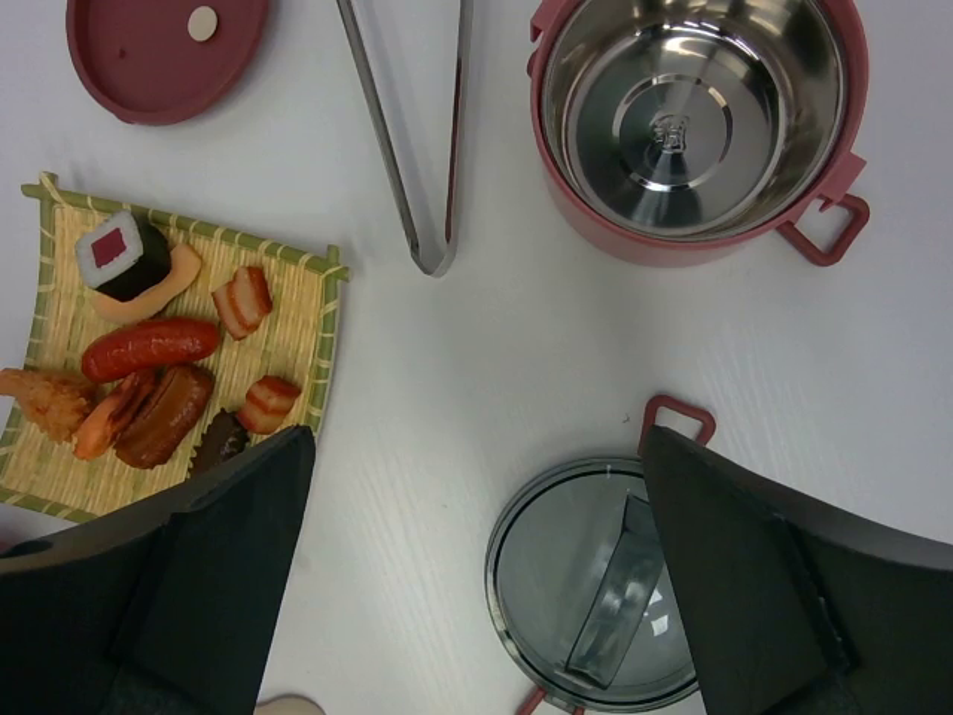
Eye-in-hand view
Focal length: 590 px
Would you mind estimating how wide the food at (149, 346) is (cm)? 2.7 cm, roughly.
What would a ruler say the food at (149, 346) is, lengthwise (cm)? Maybe 9.0 cm.
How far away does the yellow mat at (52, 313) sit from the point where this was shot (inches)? The yellow mat at (52, 313) sits about 15.0 in away.
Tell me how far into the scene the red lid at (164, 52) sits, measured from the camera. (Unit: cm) Its depth is about 36.3 cm.
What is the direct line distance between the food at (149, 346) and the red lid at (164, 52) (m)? 0.186 m or so.
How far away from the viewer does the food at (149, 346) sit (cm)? Looks like 34.4 cm.
